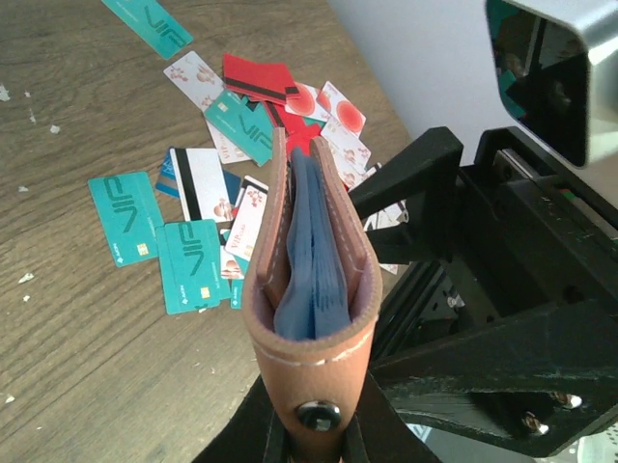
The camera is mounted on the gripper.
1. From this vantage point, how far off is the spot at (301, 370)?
5.0cm
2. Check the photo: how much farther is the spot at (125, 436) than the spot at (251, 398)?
24.6cm
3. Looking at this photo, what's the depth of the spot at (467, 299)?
16.8cm
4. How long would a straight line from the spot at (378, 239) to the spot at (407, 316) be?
39.9cm
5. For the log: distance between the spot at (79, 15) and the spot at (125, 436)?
40.3cm
